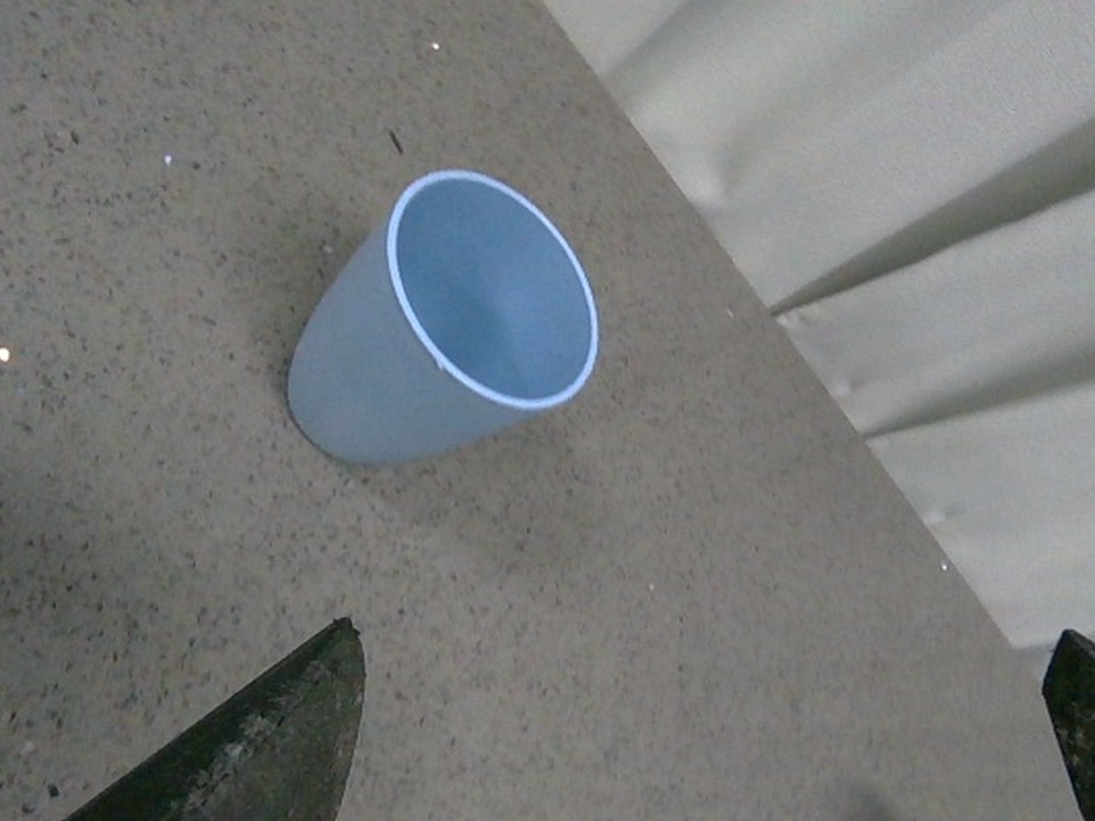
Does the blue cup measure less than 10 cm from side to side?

Yes

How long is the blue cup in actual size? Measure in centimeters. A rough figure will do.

11

